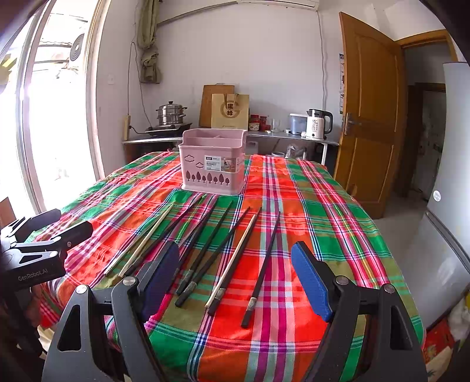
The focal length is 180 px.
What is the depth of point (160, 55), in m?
1.392
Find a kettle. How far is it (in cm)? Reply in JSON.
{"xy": [315, 121], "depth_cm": 116.0}
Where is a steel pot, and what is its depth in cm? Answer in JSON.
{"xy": [170, 113], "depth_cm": 140.5}
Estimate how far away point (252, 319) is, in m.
0.157
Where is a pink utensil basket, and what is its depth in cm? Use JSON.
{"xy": [211, 154], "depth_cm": 38.3}
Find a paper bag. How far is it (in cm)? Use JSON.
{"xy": [231, 109], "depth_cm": 138.1}
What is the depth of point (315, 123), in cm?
116.5
